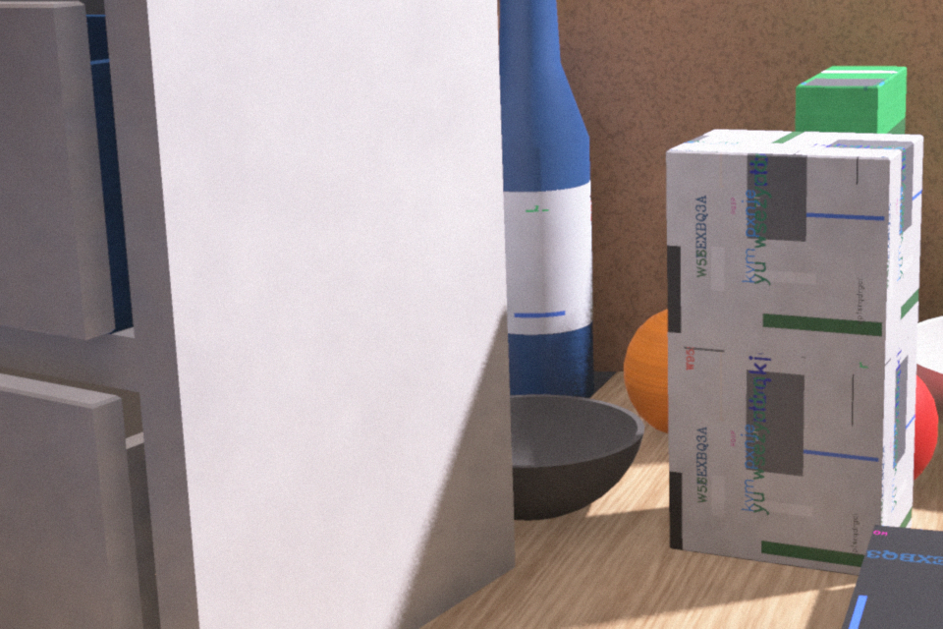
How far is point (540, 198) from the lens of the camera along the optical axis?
0.837m

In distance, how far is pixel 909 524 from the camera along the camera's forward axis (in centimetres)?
68.1

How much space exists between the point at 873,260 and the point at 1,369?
42.8 cm

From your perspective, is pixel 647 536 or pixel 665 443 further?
pixel 665 443

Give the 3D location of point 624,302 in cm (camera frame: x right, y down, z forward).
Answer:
(8.5, -0.7, 91.5)

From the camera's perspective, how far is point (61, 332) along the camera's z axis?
0.495m

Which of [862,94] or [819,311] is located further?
[862,94]

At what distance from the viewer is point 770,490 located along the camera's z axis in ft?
2.121

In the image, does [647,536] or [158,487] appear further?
[647,536]

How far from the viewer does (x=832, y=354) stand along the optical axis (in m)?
0.622

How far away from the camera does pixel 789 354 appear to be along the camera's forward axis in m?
0.630

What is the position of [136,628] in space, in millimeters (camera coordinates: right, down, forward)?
(-106, 99, 520)

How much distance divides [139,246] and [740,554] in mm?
294

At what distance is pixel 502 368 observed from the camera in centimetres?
63.6

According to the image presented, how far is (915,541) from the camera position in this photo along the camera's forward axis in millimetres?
612

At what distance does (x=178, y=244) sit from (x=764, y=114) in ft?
1.546

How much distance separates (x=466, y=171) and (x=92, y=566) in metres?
0.196

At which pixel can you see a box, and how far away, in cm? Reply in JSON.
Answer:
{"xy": [792, 342], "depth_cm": 62.8}
